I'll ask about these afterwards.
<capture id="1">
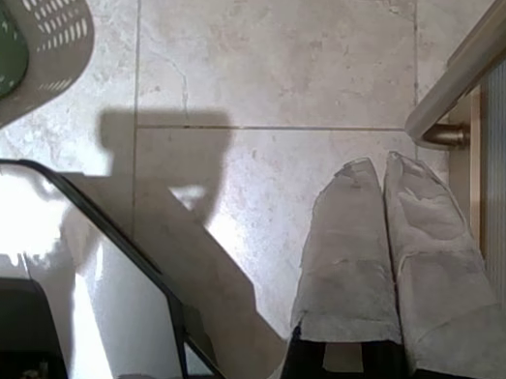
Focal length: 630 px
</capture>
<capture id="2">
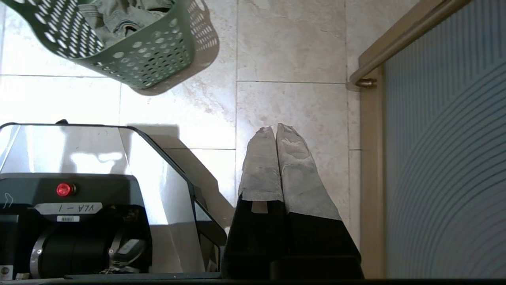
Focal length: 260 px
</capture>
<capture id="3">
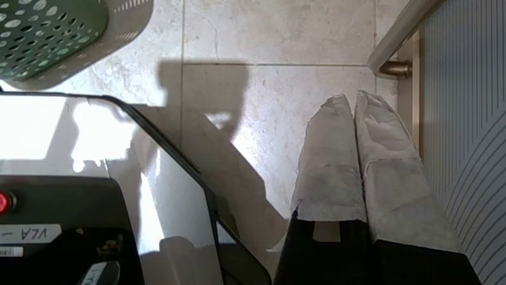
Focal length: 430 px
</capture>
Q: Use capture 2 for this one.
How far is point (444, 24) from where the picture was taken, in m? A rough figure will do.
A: Somewhere near 0.45 m.
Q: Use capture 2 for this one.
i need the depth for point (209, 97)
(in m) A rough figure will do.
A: That's 0.73 m.
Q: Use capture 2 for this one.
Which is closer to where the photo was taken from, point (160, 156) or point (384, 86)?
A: Point (160, 156) is closer.
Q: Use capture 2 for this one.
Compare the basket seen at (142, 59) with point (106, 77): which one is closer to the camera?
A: The basket seen at (142, 59) sits closer.
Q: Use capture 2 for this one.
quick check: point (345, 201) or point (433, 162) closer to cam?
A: Point (433, 162) is closest.
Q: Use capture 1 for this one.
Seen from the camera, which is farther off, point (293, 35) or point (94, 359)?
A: Point (293, 35) is further away.
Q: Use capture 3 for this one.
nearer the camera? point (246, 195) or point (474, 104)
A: Point (474, 104) is closer to the camera.
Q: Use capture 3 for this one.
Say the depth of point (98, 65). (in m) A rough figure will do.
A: Depth: 0.76 m.
